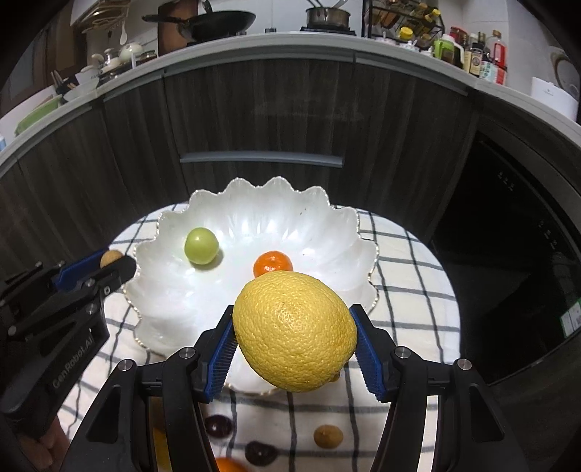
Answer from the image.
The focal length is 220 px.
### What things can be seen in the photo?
There is a white scalloped bowl, several round fruits, a checked cloth, a gripper, a curved kitchen counter, pans and bottles.

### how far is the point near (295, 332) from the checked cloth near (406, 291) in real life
24.9 cm

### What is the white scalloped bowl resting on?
The bowl is resting on a checked cloth.

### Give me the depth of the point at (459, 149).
52.6 cm

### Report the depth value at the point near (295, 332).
7.9 cm

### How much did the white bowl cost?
I can't tell from the photo.

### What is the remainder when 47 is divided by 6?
The remainder is 5.

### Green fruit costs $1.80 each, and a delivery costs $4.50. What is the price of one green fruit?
$1.80 each.

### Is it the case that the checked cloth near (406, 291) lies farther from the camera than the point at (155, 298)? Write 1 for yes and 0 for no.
1

